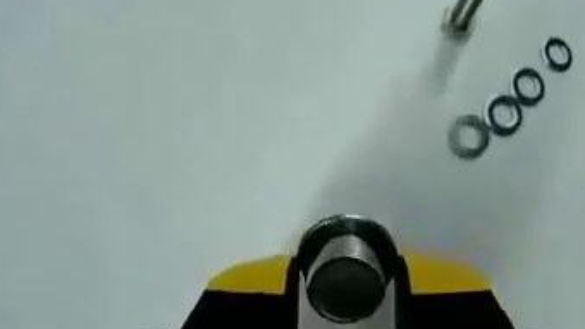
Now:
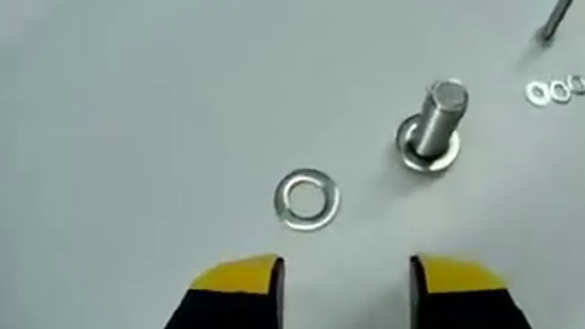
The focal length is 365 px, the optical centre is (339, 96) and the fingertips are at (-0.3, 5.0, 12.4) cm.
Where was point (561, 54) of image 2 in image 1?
[490, 37]
